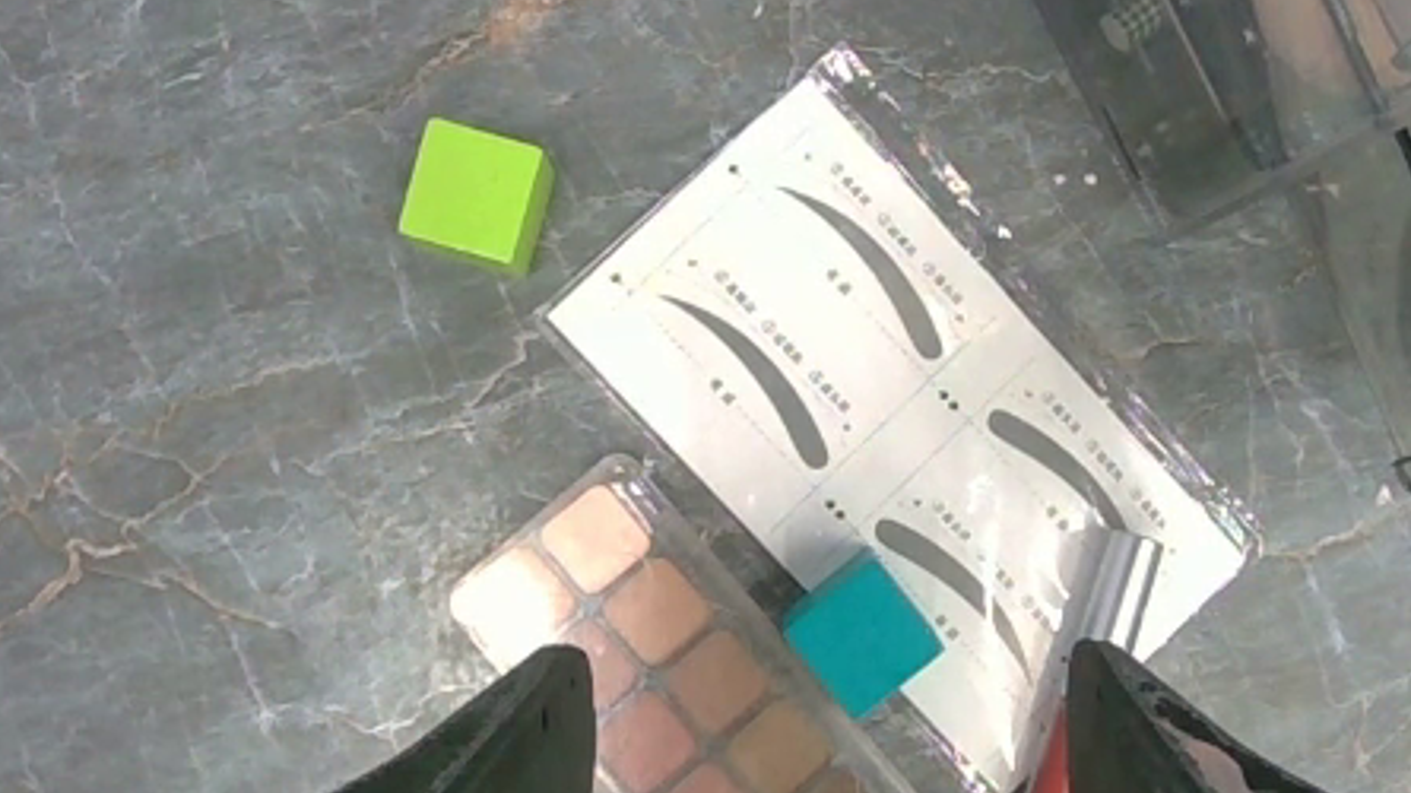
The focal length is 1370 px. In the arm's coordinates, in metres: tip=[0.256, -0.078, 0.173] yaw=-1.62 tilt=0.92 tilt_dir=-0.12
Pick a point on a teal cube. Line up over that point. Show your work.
Teal cube: at (864, 635)
Going straight down, the gripper lands at: (760, 612)
Gap right in the picture ≈ 0.020 m
Gap up in the picture ≈ -0.004 m
Picture right, in the arm's axes = (cos(yaw), sin(yaw)) = (cos(-1.62), sin(-1.62)) = (-0.049, -0.999)
Picture up, in the arm's axes = (-sin(yaw), cos(yaw)) = (0.999, -0.049)
Move = gap right · picture right + gap up · picture up = 0.020 · (-0.049, -0.999) + (-0.004) · (0.999, -0.049) = (-0.005, -0.020) m
Target = tip + move = (0.256, -0.078) + (-0.005, -0.020) = (0.251, -0.098) m
Distance to move = √((-0.005)² + (-0.020)²) = 0.021 m
Already lined up (within 0.02 m)? 0.021 ≥ 0.02, so no
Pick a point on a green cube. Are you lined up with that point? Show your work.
Green cube: at (480, 176)
Going straight down, the gripper lands at: (760, 612)
Gap right in the picture ≈ -0.059 m
Gap up in the picture ≈ 0.091 m
Picture right, in the arm's axes = (cos(yaw), sin(yaw)) = (cos(-1.62), sin(-1.62)) = (-0.049, -0.999)
Picture up, in the arm's axes = (-sin(yaw), cos(yaw)) = (0.999, -0.049)
Move = gap right · picture right + gap up · picture up = -0.059 · (-0.049, -0.999) + 0.091 · (0.999, -0.049) = (0.094, 0.054) m
Target = tip + move = (0.256, -0.078) + (0.094, 0.054) = (0.350, -0.024) m
Distance to move = √(0.094² + 0.054²) = 0.108 m
Lined up (within 0.02 m)? 0.108 ≥ 0.02, so no
